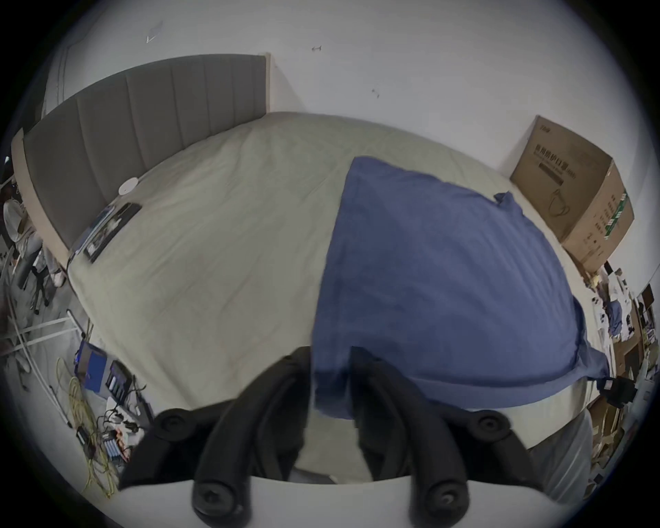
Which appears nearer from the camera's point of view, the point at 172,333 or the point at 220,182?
the point at 172,333

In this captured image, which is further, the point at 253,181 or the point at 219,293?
the point at 253,181

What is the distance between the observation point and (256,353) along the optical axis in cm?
14.9

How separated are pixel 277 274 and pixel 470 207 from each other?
38.1 centimetres

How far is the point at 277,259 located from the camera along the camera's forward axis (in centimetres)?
21.5

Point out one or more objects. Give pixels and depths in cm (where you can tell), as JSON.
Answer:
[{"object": "shirt", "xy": [428, 278], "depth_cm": 20.7}, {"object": "grey headboard", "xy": [143, 117]}]

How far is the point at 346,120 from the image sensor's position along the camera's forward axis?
2.504 feet

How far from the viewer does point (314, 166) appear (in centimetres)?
37.2

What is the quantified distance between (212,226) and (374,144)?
53.0 cm

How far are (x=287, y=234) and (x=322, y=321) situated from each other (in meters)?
0.12

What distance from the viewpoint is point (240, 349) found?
0.15 metres

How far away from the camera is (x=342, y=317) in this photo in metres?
0.17

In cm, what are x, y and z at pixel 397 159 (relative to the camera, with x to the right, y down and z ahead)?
(18.1, -28.8, 46.3)

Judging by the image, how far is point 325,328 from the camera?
0.17 meters

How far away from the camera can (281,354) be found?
151 mm

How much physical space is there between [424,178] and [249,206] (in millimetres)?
367

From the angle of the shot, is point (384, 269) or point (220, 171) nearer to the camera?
point (384, 269)

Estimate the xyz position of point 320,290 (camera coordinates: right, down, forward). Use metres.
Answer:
(-0.010, 0.026, 0.196)
